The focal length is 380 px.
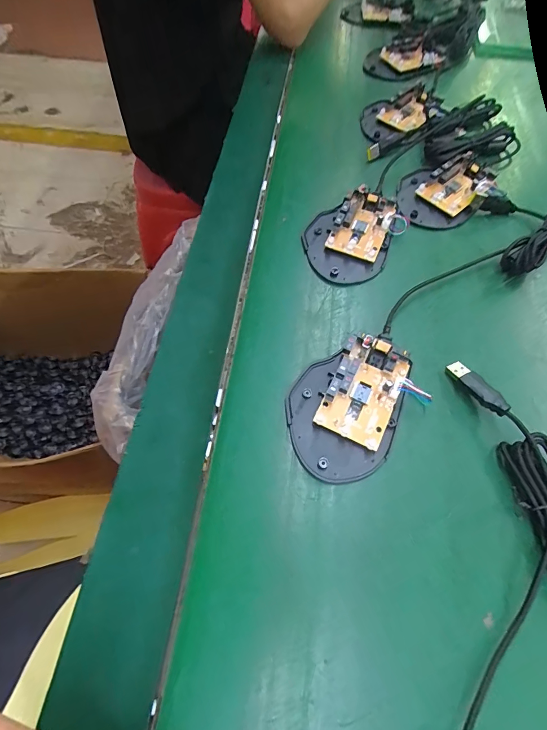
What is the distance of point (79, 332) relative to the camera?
99.2 cm

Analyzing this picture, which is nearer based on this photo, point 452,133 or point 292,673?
point 292,673

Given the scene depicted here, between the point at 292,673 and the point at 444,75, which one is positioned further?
the point at 444,75

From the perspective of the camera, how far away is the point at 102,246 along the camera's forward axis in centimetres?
134.6

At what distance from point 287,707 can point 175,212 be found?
83.8 centimetres

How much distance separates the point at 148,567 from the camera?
214 mm

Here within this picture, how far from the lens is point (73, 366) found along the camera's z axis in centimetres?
106.5

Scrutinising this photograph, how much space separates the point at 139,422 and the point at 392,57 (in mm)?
517

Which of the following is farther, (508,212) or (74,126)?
(74,126)

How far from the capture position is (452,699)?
190mm

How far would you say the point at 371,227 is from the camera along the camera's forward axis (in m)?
0.332

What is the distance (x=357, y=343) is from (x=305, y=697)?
20.4 centimetres

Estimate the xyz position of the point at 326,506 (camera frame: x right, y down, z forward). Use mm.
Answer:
(32, 86, 233)

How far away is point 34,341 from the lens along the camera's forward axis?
3.246ft

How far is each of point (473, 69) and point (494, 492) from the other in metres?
0.526

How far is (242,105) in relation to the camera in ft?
1.406

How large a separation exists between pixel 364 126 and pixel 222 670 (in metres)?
0.487

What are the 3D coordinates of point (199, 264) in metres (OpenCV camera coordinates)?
(-0.059, -0.081, 0.308)

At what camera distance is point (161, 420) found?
257 millimetres

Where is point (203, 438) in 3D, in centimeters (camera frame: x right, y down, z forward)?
(-4.6, 4.8, 25.1)

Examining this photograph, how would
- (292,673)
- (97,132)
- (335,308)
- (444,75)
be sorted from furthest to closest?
(97,132) → (444,75) → (335,308) → (292,673)

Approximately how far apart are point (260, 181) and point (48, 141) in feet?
5.971

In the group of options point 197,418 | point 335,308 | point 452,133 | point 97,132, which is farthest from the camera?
point 97,132
